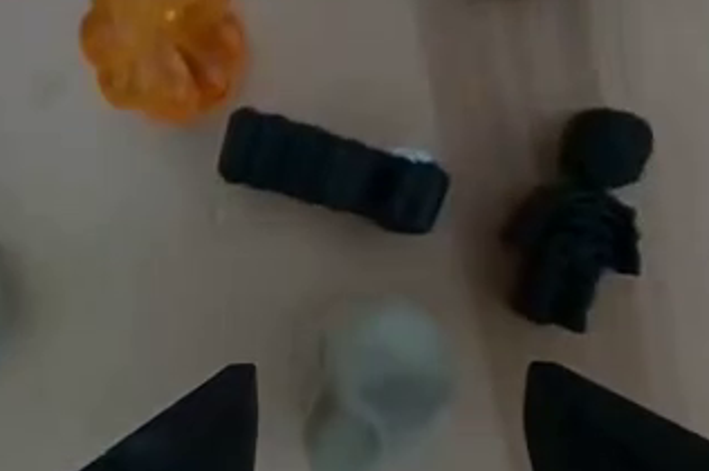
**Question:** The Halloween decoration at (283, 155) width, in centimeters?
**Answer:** 1.0cm

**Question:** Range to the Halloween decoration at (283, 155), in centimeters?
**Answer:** 10.6cm

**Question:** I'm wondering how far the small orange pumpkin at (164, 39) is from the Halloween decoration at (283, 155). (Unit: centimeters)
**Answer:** 2.3cm

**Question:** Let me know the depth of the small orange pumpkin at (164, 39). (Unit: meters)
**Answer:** 0.102m

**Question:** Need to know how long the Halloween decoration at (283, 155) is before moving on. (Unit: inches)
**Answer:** 1.3in

